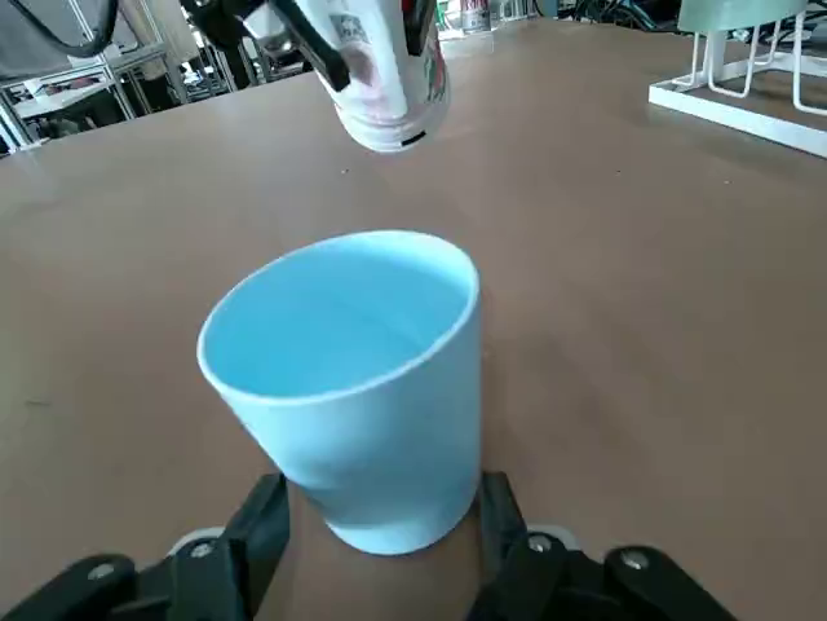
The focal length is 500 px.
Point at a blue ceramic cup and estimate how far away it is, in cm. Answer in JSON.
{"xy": [340, 352], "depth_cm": 17.1}
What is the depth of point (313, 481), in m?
0.130
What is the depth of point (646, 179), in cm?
34.3
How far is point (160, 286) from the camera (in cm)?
36.1
